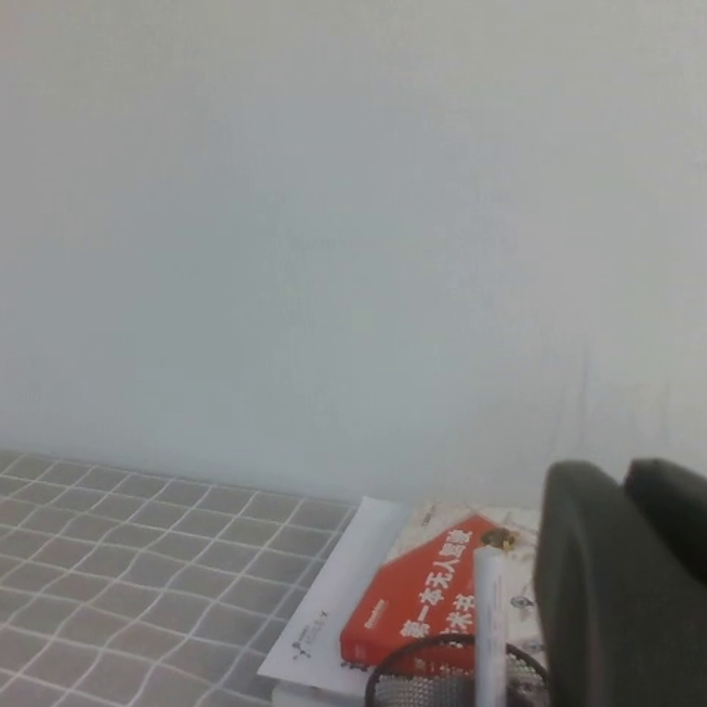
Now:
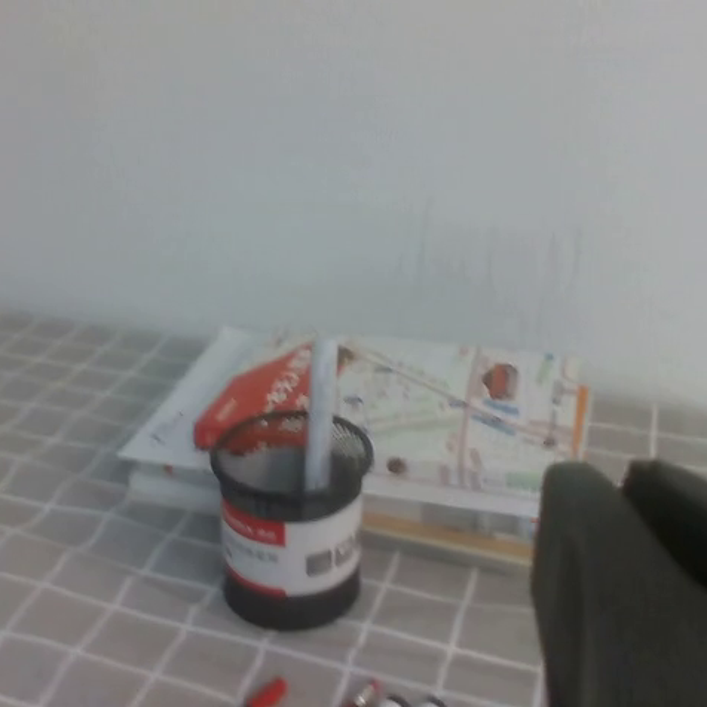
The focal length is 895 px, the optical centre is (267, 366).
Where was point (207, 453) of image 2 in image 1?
[358, 678]
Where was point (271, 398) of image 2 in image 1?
[424, 599]
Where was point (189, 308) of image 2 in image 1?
[324, 470]
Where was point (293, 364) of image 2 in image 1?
[446, 551]
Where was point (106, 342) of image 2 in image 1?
[239, 509]
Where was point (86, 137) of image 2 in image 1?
[212, 303]
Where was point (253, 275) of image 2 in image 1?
[392, 436]
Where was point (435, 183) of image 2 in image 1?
[594, 338]
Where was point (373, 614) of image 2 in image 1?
out of view
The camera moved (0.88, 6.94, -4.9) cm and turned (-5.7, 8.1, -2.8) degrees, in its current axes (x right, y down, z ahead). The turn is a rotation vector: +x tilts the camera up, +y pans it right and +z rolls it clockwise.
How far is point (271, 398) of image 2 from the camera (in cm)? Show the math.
Match in image 1: (424, 599)
Lens distortion: small
Without the rotation = (424, 599) rotated by (5.7, -8.1, 2.8) degrees = (285, 507)
Disparity in y = 507 - 398 = 109 px
Pixels from centre = 507 - 366 = 141 px
Depth = (focal length · move down - pixels from centre · move ahead) / disparity = (895 · 6.94 - 141 · (-4.9)) / 109 = (6211.3 - (-690.9)) / 109 = 6902.2 / 109 = 63.3 cm
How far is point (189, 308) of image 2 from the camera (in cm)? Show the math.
Match in image 1: (324, 470)
Lens distortion: small
Without the rotation = (324, 470) rotated by (5.7, -8.1, 2.8) degrees = (194, 380)
Disparity in y = 380 - 308 = 72 px
Pixels from centre = 380 - 366 = 14 px
Depth = (focal length · move down - pixels from centre · move ahead) / disparity = (895 · 6.94 - 14 · (-4.9)) / 72 = (6211.3 - (-68.6)) / 72 = 6279.9 / 72 = 87.2 cm
